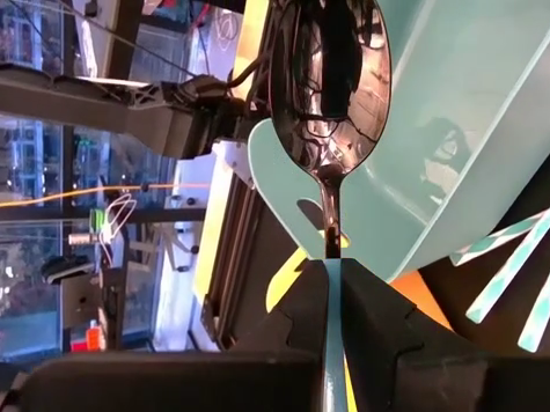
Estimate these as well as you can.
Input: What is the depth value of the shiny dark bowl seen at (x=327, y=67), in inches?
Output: 4.1 in
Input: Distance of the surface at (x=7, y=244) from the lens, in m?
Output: 3.009 m
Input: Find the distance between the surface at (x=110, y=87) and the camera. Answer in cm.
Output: 39.9 cm
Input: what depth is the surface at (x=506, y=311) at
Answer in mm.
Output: 250 mm
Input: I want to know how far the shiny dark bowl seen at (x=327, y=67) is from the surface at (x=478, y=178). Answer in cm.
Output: 11.6 cm
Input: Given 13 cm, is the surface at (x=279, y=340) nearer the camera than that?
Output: yep
